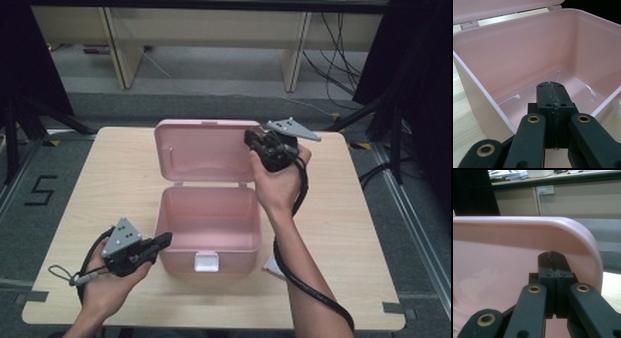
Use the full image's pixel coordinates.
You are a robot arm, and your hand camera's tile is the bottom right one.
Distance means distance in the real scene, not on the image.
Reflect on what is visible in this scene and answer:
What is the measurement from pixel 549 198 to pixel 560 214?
0.652 ft

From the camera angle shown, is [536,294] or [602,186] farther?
[602,186]

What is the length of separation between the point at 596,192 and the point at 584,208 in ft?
0.608

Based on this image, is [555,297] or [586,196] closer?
[555,297]

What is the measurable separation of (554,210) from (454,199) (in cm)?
95.0

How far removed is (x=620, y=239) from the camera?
165.8cm

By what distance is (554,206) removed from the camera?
62.46 inches

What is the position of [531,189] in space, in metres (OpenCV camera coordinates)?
(-0.053, -0.661, 1.550)

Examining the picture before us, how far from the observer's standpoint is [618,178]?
111.2 centimetres

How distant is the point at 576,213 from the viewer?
5.022ft

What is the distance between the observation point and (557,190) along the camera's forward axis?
4.832 ft

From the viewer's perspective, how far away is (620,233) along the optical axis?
175.5 centimetres

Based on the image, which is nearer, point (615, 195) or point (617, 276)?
point (617, 276)

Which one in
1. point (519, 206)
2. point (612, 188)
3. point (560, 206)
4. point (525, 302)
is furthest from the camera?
point (519, 206)

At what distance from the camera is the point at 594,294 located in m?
0.066

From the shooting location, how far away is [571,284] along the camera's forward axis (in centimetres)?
7.6

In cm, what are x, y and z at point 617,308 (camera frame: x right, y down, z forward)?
(17.7, 12.1, 33.5)

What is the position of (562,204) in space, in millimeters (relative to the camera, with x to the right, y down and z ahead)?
(259, -499, 1538)

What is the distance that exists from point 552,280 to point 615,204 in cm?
147.7

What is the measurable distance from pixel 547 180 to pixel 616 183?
55.8cm

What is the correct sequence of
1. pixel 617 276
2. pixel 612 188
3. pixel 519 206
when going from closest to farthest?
pixel 617 276
pixel 612 188
pixel 519 206

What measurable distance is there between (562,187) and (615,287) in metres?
1.266

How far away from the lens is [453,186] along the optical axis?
3.414 feet
